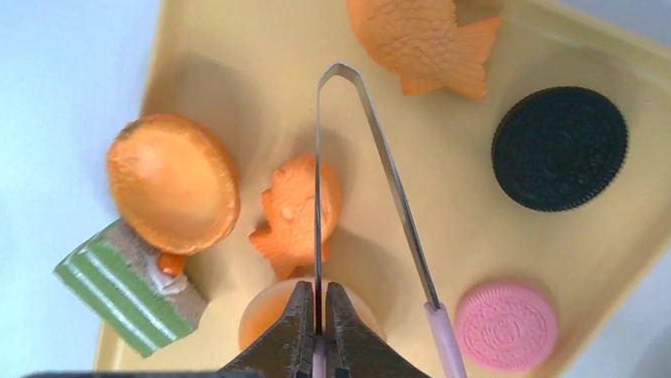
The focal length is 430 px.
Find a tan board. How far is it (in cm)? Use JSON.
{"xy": [243, 52], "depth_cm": 18.6}
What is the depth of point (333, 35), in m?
0.17
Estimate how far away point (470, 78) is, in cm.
15.9
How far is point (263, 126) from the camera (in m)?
0.20
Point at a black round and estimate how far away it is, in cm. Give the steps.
Position in the image: (560, 137)
Edge pixels: (559, 87), (559, 210)
Span in the image = 210 − 87 = 123 px
Physical span ≈ 4.5 cm
Distance from the camera = focal length × physical span / span in the image = 430 × 4.5 / 123 = 15.7 cm
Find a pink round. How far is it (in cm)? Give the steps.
Position in the image: (507, 325)
Edge pixels: (455, 326), (557, 326)
Span in the image = 557 − 455 = 102 px
Physical span ≈ 4.4 cm
Distance from the camera = focal length × physical span / span in the image = 430 × 4.4 / 102 = 18.5 cm
